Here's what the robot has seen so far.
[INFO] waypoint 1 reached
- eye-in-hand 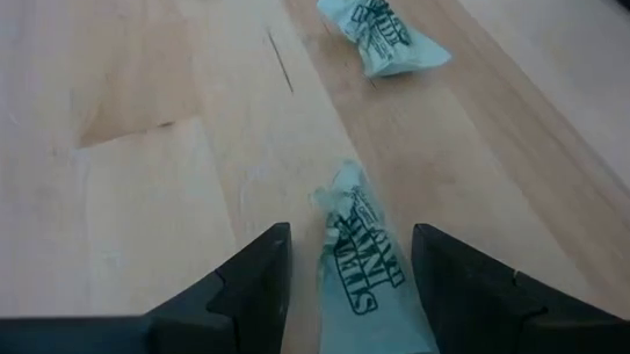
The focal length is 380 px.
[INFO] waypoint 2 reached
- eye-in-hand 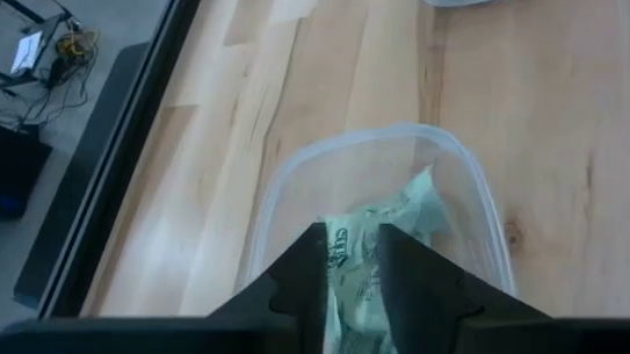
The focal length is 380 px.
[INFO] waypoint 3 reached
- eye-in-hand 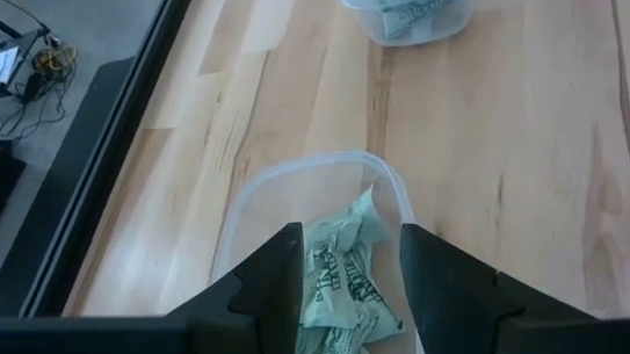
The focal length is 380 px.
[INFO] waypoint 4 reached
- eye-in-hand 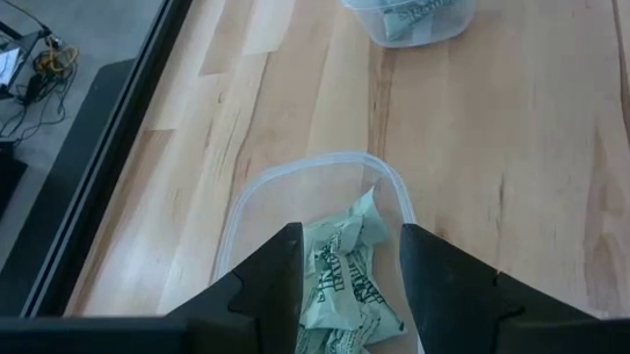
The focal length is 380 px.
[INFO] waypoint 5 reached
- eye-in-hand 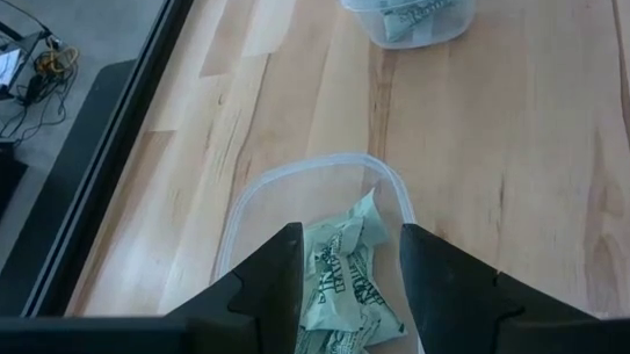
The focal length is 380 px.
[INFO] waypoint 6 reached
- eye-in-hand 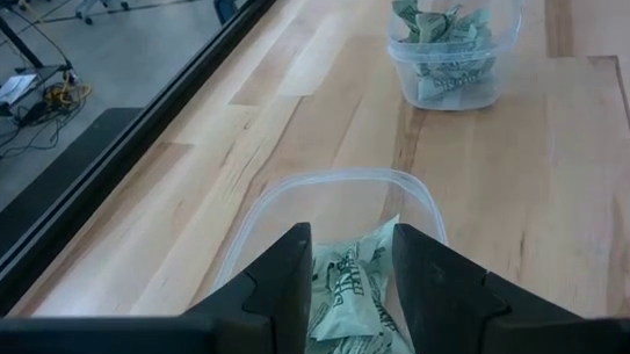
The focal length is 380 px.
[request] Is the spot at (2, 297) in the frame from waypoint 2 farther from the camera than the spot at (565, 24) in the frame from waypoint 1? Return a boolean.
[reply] True
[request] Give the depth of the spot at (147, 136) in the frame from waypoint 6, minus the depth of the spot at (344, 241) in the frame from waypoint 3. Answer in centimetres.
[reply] 16.0 cm.
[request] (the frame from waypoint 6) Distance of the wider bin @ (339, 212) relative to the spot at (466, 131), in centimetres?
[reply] Around 10.2 cm.
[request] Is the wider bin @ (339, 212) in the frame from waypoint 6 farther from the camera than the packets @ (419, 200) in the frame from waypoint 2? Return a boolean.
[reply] True
